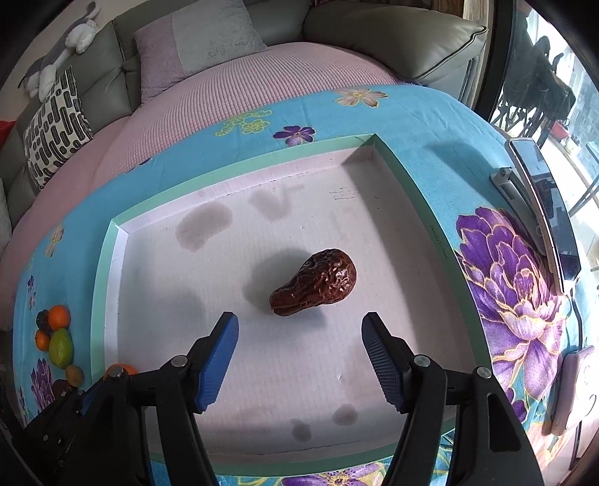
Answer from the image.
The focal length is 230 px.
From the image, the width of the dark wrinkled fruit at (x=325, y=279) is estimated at 3 cm.
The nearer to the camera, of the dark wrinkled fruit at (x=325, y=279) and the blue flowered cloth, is the dark wrinkled fruit.
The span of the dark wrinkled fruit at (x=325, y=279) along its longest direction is 6 cm.
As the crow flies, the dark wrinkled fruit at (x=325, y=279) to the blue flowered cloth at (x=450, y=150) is 22 cm.
